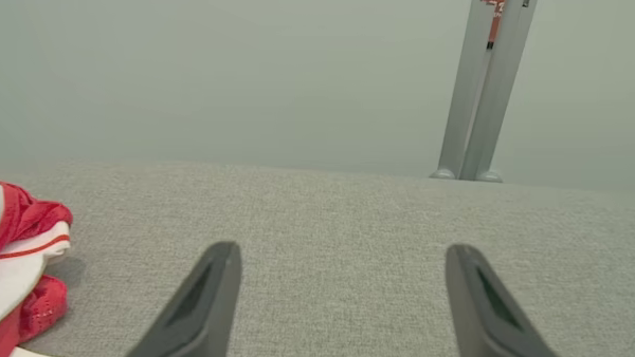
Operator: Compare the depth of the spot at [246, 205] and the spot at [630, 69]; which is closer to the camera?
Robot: the spot at [246, 205]
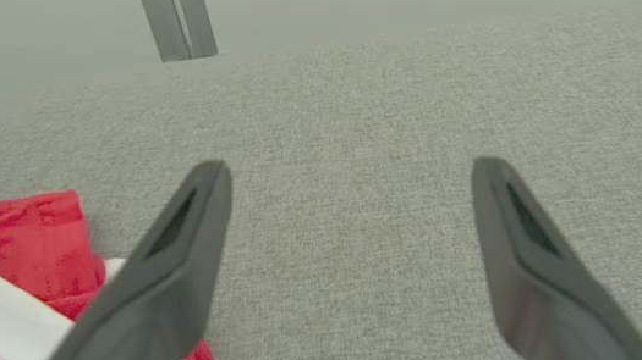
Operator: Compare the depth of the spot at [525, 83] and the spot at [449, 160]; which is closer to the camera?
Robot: the spot at [449, 160]
